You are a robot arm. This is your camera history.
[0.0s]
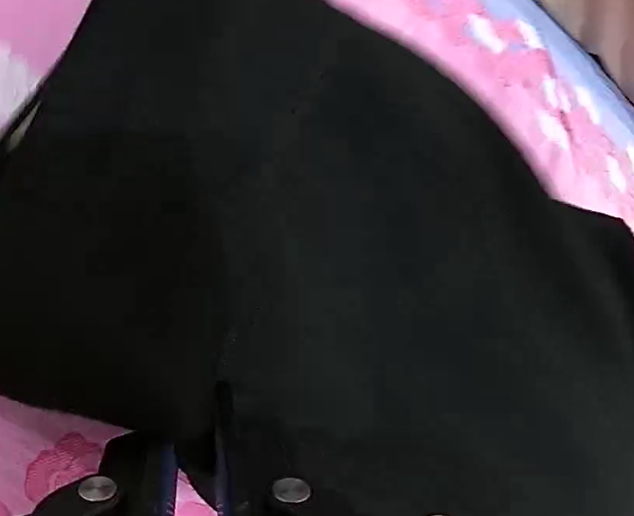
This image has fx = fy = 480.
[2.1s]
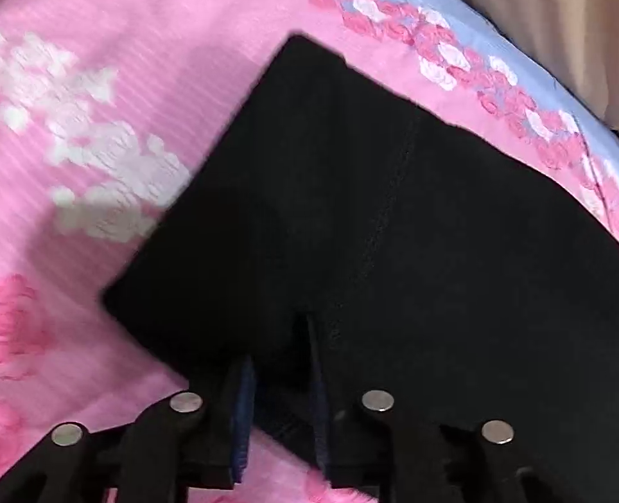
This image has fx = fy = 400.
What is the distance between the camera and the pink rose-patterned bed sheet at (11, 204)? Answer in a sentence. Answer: The camera is 0.124 meters from the pink rose-patterned bed sheet at (11, 204).
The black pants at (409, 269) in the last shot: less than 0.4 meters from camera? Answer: Yes.
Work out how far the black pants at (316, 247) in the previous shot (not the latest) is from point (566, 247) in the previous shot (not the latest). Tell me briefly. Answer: About 0.166 meters apart.
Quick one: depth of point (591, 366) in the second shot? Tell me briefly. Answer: 0.195 meters or so.
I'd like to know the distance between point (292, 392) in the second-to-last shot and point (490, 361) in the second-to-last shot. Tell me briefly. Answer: Somewhere around 0.100 meters.
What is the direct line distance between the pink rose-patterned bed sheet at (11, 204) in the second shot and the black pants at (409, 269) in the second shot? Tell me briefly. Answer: Roughly 0.169 meters.
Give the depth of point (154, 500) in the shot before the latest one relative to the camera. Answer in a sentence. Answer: Its depth is about 0.073 meters.
